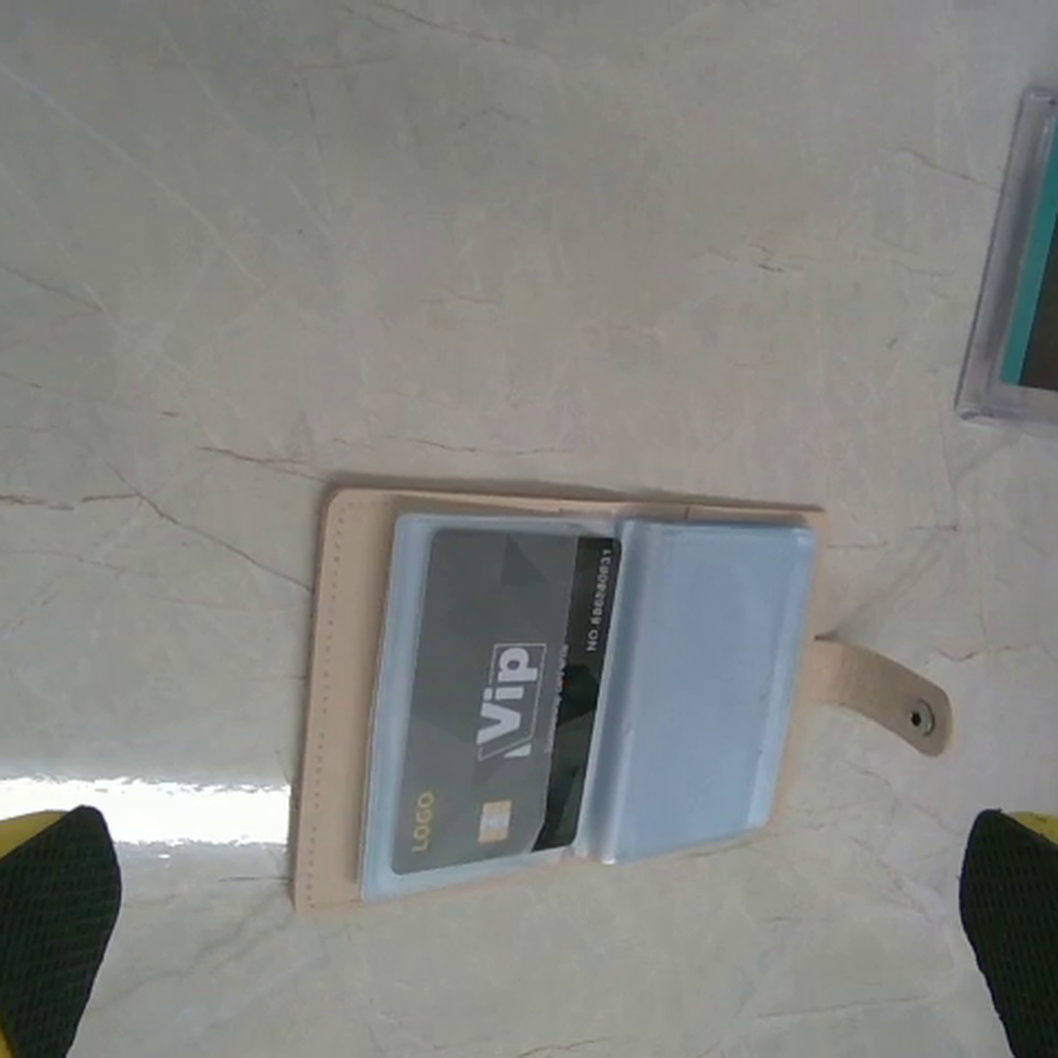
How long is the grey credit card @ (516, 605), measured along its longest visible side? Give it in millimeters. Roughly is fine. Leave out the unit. 84
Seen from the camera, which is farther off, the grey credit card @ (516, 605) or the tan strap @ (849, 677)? tan strap
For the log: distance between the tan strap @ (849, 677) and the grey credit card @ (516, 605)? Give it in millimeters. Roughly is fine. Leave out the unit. 131
